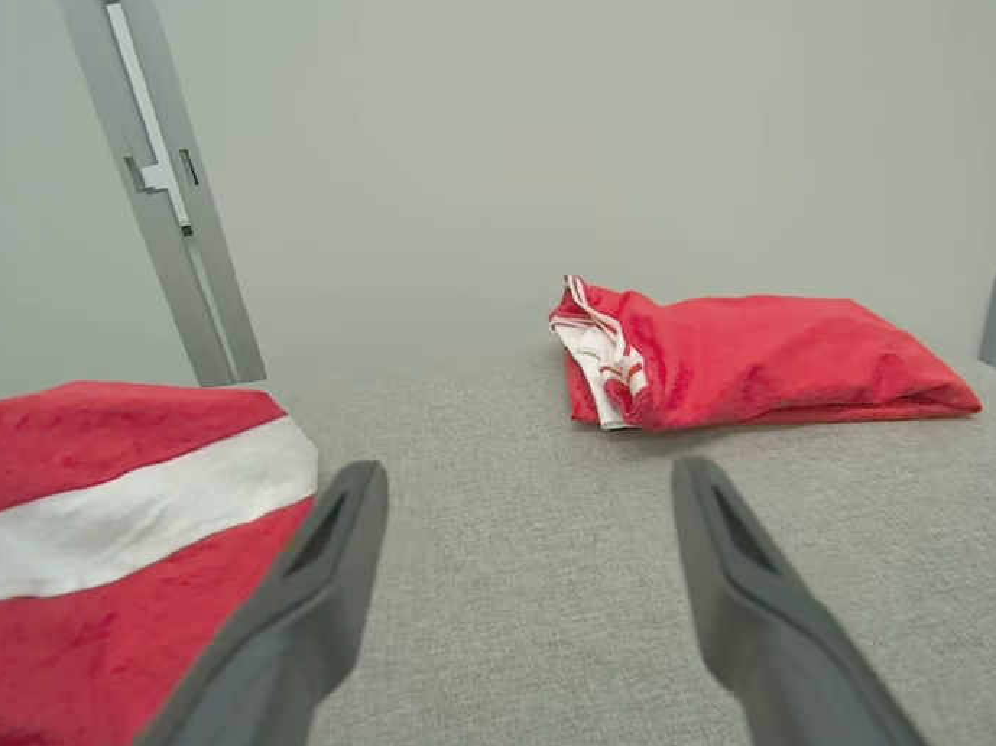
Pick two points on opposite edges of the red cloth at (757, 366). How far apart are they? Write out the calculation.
Actual size ~ 20.7 cm
Edges: (569, 350), (965, 384)
Size in the image = sqrt((965 - 569)**2 + (384 - 350)**2) = 397 px
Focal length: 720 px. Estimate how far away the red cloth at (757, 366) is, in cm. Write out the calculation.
Depth = focal length * actual size / size in the image = 720 * 20.7 / 397 = 37.5 cm
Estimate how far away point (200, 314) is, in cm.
79.4
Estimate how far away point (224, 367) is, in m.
0.819
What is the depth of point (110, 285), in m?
0.762
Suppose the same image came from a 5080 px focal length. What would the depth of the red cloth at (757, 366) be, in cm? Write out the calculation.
Depth = focal length * actual size / size in the image = 5080 * 20.7 / 397 = 264.9 cm
